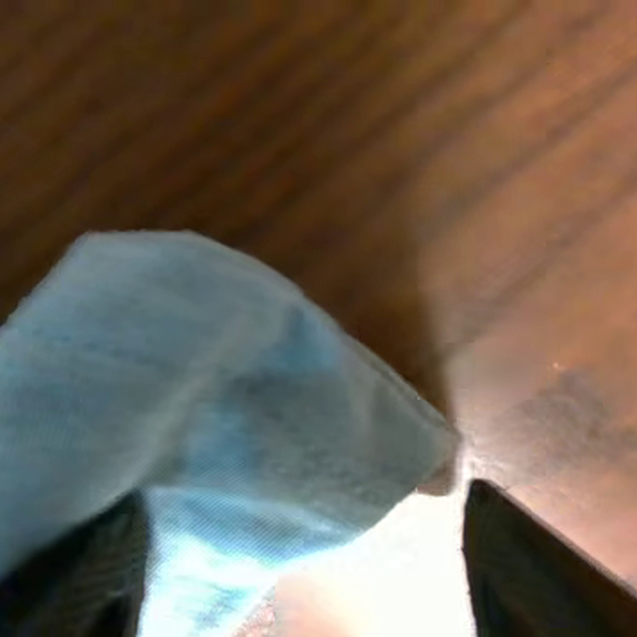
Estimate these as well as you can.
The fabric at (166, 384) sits 33 mm from the gripper's fingertips.
